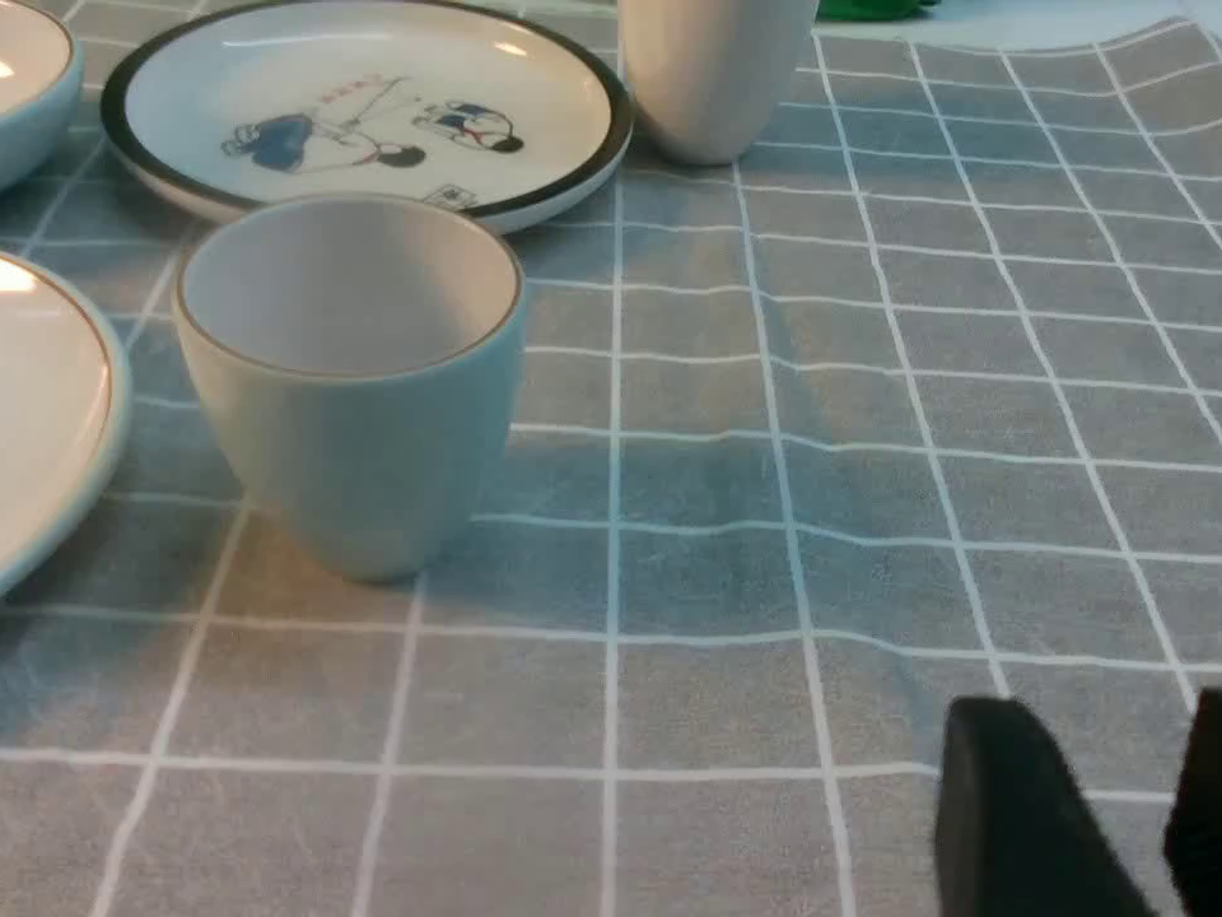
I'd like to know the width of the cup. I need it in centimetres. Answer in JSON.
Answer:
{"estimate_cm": 6.8}
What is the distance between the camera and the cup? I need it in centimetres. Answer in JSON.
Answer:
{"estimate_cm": 23.1}
